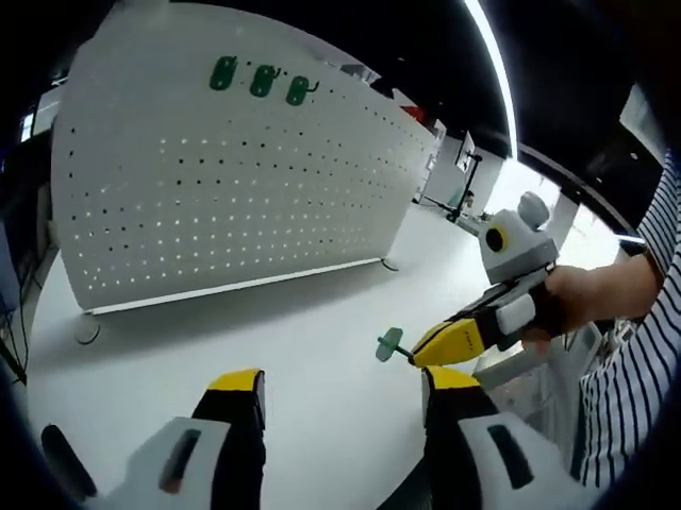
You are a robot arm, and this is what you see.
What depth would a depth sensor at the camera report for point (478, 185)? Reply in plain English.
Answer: The camera is 439.9 cm from point (478, 185).
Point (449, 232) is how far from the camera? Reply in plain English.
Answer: Close to 138.8 cm.
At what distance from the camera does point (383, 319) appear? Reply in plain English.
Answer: Somewhere near 40.8 cm.
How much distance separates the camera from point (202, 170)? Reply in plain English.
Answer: 21.4 cm or so.
